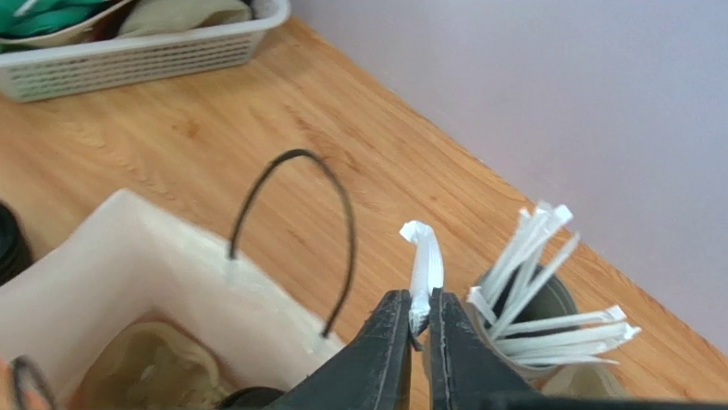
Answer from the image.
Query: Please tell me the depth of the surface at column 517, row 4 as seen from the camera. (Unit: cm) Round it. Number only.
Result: 63
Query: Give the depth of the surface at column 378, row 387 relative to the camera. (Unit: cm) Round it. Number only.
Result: 8
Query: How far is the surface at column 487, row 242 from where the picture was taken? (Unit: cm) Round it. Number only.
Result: 74
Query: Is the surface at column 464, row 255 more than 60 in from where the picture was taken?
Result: Nope.
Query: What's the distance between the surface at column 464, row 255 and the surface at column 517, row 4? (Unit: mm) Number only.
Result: 293
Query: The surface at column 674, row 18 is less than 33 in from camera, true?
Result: Yep.
